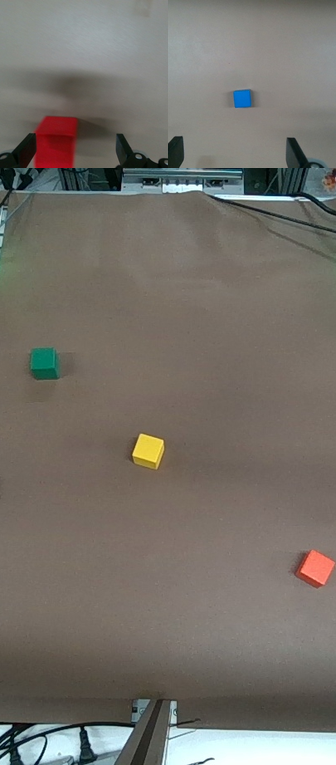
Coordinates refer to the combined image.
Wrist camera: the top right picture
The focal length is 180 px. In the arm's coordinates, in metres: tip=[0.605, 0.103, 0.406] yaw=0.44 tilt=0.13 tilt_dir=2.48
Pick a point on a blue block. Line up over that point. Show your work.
Blue block: pixel (241, 98)
Spot straight below the gripper: (250, 97)
Error right in the picture ≈ -0.026 m
Error up in the picture ≈ -0.002 m
Picture right, in the arm's axes = (cos(yaw), sin(yaw)) = (cos(0.44), sin(0.44)) = (0.905, 0.426)
Picture up, in the arm's axes = (-sin(yaw), cos(yaw)) = (-0.426, 0.905)
Move = error right * picture right + error up * picture up = -0.026 * (0.905, 0.426) + (-0.002) * (-0.426, 0.905) = (-0.023, -0.013) m
Goal = tip + move = (0.605, 0.103) + (-0.023, -0.013) = (0.582, 0.090) m
Distance to move = sqrt((-0.023)^2 + (-0.013)^2) = 0.026 m
Already lined up (within 0.02 m)? 0.026 >= 0.02, so no
